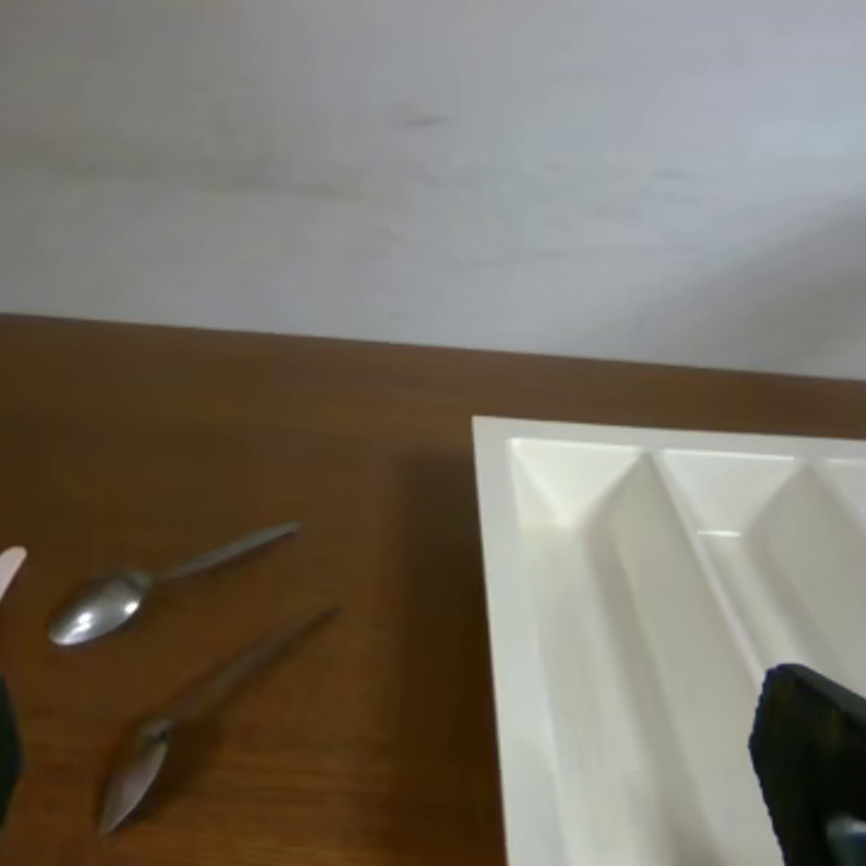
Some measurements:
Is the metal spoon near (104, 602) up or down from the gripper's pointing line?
down

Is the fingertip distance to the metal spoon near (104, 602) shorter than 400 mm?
yes

